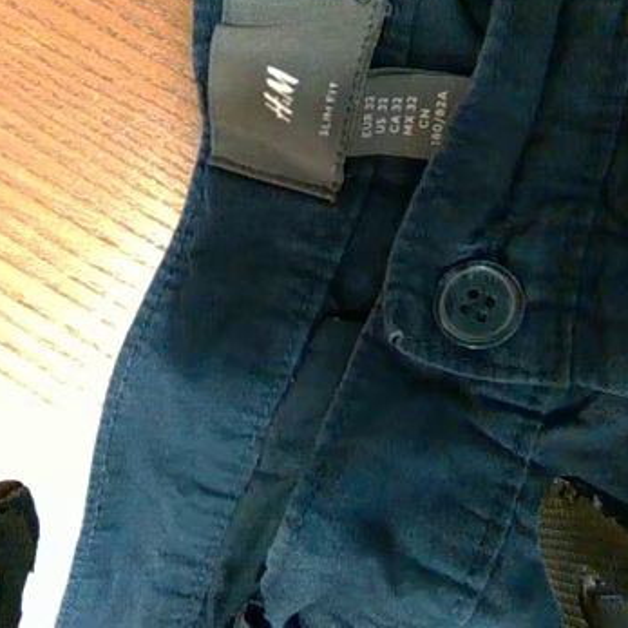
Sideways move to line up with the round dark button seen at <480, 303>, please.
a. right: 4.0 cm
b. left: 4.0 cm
a. right: 4.0 cm
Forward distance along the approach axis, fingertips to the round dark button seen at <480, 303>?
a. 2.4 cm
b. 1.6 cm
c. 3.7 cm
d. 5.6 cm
c. 3.7 cm
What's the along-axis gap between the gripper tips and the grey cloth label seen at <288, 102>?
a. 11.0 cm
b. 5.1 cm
b. 5.1 cm
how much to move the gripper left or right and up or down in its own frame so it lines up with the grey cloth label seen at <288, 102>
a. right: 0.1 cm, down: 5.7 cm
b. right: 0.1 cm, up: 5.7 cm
b. right: 0.1 cm, up: 5.7 cm
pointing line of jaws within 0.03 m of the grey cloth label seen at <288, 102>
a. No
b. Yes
a. No
